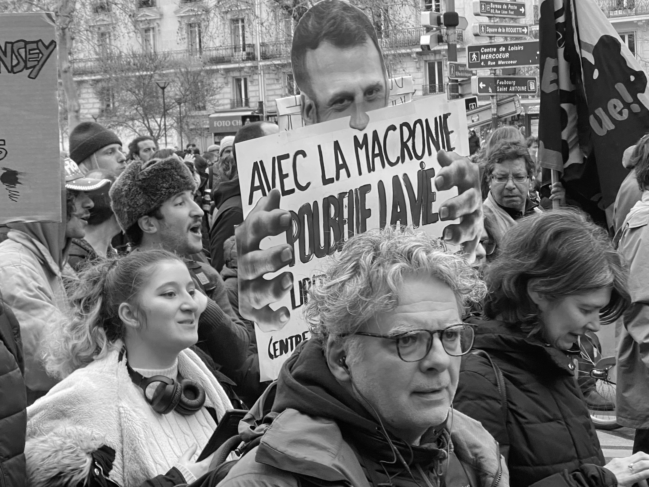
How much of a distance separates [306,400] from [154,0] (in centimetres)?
5824

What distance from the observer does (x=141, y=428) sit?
118 inches

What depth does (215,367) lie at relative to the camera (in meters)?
3.96

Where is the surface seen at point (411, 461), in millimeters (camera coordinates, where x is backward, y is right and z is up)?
(-2082, 168, -421)

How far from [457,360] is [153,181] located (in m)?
2.58

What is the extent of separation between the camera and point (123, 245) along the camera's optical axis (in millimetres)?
5597

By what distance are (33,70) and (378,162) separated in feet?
3.43

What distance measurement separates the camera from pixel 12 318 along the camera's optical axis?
126 inches

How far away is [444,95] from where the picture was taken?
3.33m

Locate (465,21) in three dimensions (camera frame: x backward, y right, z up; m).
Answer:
(-21.04, 2.75, 4.33)

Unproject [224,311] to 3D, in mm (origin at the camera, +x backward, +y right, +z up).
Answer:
(-4345, -404, -275)

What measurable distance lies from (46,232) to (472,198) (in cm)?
189

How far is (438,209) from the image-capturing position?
337 cm

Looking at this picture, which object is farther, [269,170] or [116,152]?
[116,152]

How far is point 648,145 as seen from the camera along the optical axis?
15.5 feet

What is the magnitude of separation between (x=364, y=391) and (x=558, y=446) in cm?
85

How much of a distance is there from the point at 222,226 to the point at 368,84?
283cm

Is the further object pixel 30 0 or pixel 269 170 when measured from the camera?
pixel 30 0

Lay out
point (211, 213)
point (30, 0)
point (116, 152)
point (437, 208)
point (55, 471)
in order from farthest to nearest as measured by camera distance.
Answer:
point (30, 0), point (211, 213), point (116, 152), point (437, 208), point (55, 471)

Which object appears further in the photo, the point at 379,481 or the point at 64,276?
the point at 64,276

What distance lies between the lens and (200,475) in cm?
241

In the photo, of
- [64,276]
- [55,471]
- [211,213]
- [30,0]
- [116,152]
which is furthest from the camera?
[30,0]

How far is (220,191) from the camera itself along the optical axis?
22.3 ft
